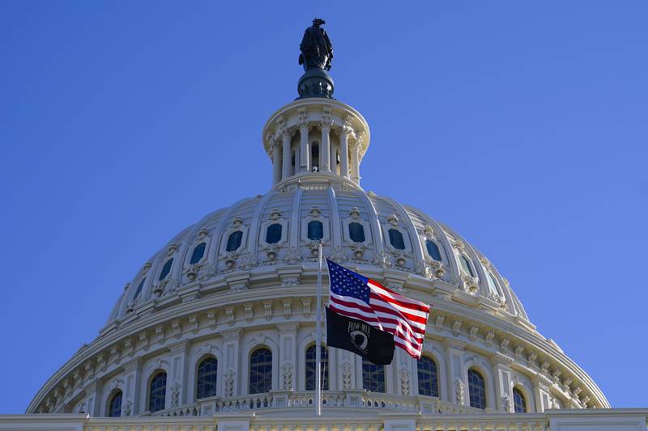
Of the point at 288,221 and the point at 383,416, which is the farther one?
the point at 288,221

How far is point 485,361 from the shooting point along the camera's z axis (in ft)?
230

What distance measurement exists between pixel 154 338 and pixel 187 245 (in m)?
8.20

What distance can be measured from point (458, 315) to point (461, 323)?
446mm

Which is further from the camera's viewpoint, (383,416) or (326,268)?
(326,268)

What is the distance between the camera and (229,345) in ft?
224

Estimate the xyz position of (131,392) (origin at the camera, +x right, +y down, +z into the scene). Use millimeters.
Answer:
(-8238, 7596, 69125)

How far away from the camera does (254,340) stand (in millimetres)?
68562

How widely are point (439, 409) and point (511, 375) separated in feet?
22.3

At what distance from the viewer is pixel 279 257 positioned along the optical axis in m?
73.8

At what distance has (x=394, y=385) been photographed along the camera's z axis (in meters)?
65.9

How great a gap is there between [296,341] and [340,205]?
11665 mm

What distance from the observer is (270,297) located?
2717 inches

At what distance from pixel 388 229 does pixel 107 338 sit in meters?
14.2

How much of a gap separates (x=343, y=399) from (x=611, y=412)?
80.3 ft

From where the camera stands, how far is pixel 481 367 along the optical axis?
228 feet

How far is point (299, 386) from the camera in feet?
215

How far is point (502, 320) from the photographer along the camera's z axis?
71.6m

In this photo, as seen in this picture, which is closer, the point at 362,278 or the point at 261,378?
the point at 362,278

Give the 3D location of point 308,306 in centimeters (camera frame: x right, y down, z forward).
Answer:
(-67, 387, 6888)

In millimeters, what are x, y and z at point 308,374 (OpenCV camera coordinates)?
(-653, 6598, 66750)
